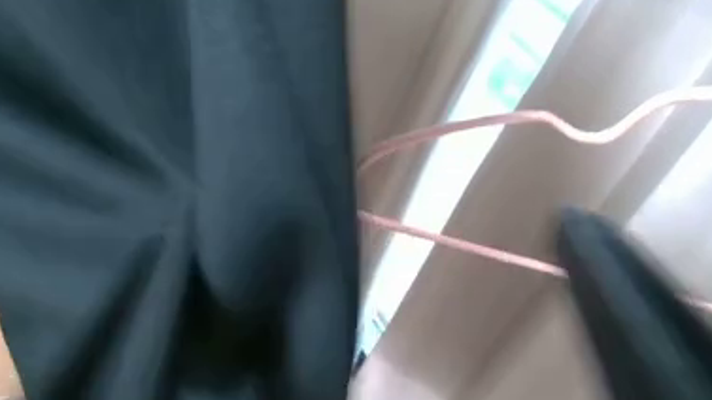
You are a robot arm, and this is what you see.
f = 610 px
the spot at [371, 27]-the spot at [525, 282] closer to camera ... spot at [525, 282]
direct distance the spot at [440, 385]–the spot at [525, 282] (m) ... 0.250
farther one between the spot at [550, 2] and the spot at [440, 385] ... spot at [440, 385]
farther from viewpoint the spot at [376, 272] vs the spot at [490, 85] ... spot at [376, 272]
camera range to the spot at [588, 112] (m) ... 0.627
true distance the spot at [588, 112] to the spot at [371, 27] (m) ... 0.371
